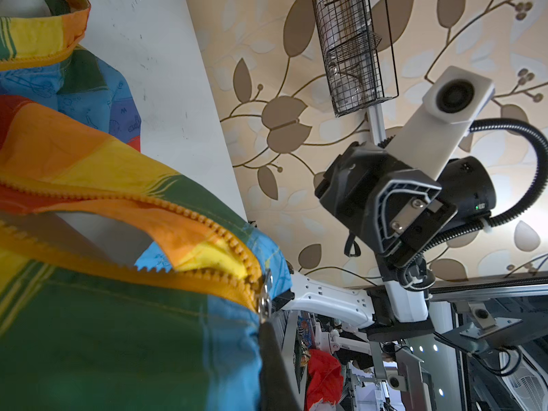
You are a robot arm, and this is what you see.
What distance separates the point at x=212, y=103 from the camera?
62.2 centimeters.
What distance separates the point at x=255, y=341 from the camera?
7.9 centimeters.
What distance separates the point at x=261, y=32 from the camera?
63.6 centimeters.
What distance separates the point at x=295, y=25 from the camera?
61.6 centimeters.
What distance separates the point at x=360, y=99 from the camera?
55.5 centimeters.
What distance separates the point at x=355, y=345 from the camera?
124.2 centimeters.
